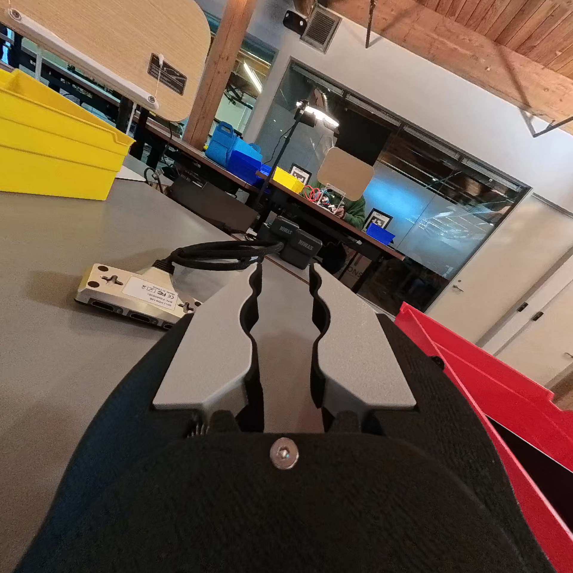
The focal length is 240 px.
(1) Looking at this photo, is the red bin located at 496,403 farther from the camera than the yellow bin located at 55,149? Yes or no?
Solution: yes
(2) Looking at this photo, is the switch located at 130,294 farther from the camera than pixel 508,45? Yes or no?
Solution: no
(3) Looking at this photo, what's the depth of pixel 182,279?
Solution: approximately 29.6 centimetres
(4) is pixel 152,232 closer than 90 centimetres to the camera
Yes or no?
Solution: yes
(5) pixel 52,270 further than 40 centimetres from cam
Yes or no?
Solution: no
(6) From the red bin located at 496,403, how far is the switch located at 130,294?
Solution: approximately 44.5 centimetres
